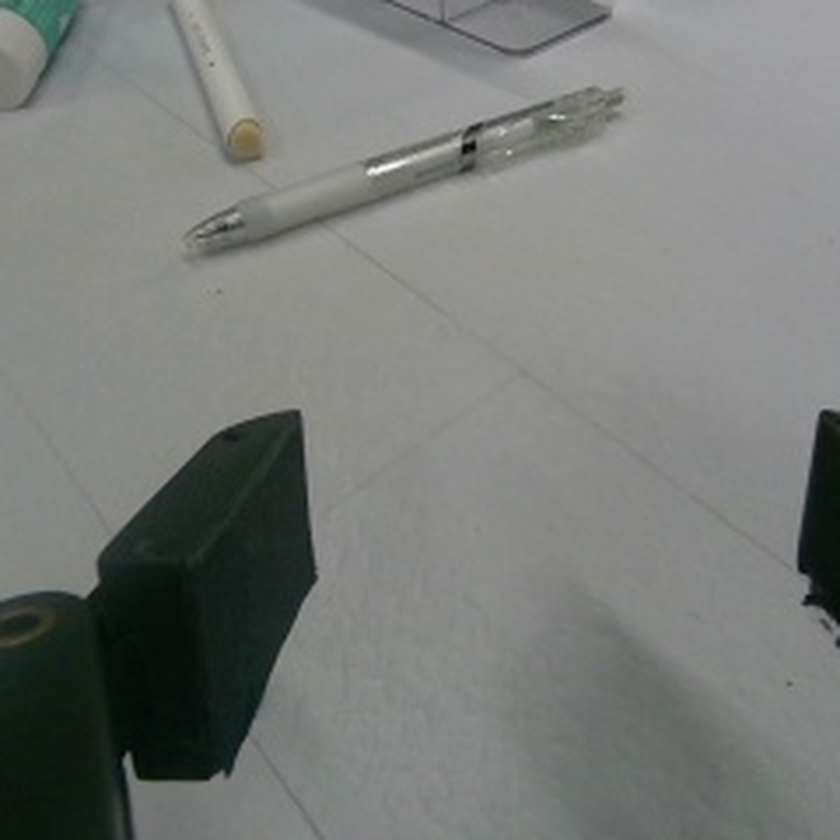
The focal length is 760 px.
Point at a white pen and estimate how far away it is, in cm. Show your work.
Position in the image: (554, 124)
Edges: (186, 241), (619, 102)
Span in pixels = √((619 - 186)² + (241 - 102)²) = 455 px
Real span ≈ 14.8 cm
Depth = focal length × real span / span in pixels = 760 × 14.8 / 455 = 24.7 cm
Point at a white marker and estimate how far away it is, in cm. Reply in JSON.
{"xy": [236, 113], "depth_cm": 24.1}
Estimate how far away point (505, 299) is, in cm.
19.8
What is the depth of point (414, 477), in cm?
16.2
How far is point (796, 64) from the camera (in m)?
0.279
